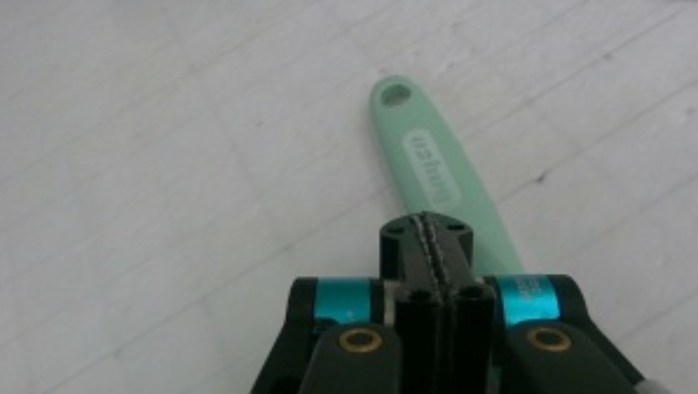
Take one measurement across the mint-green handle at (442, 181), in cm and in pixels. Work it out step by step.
Real size: about 1.8 cm
Edge pixels: (402, 205), (471, 165)
Size in pixels = sqrt((471 - 402)^2 + (205 - 165)^2) = 80 px
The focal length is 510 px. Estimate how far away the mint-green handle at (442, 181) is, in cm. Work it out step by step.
Depth = focal length * real size / size in pixels = 510 * 1.8 / 80 = 11.5 cm
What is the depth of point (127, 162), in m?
0.146
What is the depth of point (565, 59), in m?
0.128
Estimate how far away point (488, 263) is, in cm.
9.4
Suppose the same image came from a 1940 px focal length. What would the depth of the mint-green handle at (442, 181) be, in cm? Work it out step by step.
Depth = focal length * real size / size in pixels = 1940 * 1.8 / 80 = 43.6 cm
